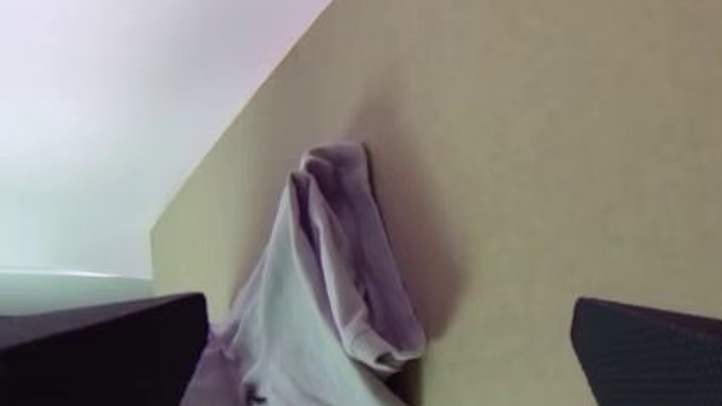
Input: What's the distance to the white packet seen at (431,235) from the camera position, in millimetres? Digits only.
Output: no white packet in this image
Input: Compare the depth of the surface at (235,360) and the surface at (644,60). Which is farther?
Output: surface at (235,360)
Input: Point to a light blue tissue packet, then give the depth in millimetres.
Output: not in frame
Input: Distance from camera to the t-shirt seen at (311,321): does it exceed 300mm?
Output: yes
Input: How far would I have to move to get from the surface at (306,60) to the surface at (240,371) in a straight line, in millimetres? Digits only.
Output: 323
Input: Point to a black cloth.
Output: no black cloth in view
